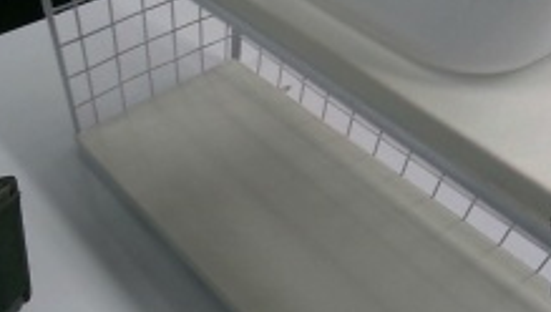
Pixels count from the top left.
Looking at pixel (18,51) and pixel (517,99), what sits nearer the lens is pixel (517,99).
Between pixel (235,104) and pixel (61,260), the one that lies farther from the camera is pixel (235,104).
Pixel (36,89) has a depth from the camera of 17.4 inches.
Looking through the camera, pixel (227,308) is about 12.7 inches away.
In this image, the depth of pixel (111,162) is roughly 14.8 inches.
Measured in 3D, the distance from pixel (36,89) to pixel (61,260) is 6.8 inches.
